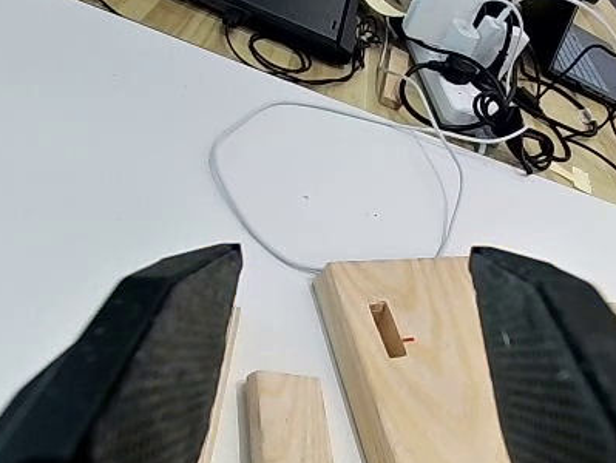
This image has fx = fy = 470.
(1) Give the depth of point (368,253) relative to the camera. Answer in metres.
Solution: roughly 0.34 m
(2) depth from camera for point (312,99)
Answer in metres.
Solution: roughly 0.44 m
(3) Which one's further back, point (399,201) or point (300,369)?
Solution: point (399,201)
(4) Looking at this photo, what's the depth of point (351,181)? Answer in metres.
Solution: roughly 0.38 m
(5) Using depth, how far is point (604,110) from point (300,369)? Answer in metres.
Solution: roughly 0.70 m
